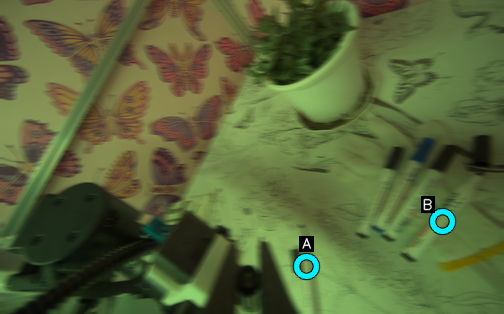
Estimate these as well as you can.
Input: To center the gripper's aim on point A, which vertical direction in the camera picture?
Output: Down.
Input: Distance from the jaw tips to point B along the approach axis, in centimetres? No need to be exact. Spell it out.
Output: Nine centimetres.
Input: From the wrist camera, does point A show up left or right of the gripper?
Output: Right.
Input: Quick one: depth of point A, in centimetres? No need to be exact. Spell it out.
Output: Twenty-nine centimetres.
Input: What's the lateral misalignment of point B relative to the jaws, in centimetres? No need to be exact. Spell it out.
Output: Twenty-three centimetres right.
